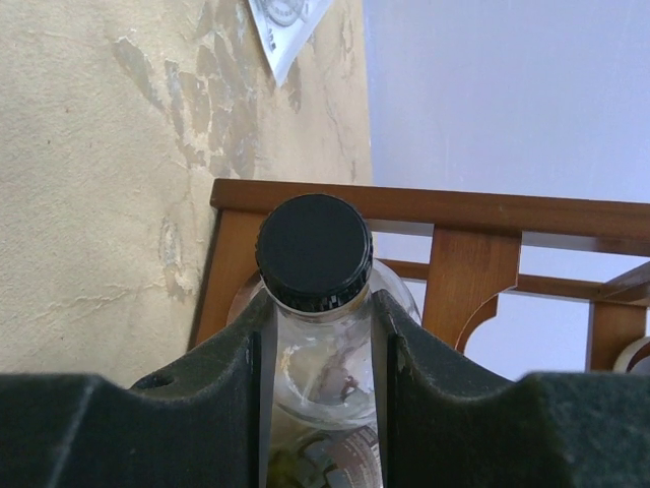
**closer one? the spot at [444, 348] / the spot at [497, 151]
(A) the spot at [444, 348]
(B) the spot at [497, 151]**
(A)

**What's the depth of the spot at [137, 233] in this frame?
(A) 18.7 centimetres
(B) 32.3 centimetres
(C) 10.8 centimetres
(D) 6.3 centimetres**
(A)

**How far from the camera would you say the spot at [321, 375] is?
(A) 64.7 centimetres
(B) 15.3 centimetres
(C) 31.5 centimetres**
(B)

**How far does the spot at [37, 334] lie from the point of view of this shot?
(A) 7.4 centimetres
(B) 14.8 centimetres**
(B)

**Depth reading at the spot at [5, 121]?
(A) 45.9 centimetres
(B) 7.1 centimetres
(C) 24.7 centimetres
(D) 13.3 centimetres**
(D)

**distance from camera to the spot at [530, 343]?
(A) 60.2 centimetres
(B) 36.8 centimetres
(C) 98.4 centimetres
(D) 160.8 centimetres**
(A)

